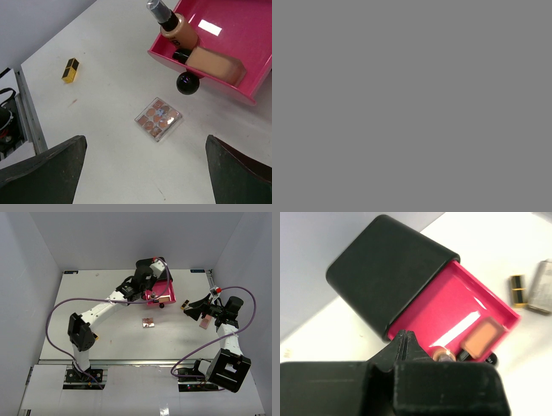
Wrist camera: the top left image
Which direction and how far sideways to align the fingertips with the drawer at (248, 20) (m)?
0.127 metres to the right
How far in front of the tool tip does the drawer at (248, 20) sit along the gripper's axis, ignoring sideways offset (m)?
about 0.204 metres
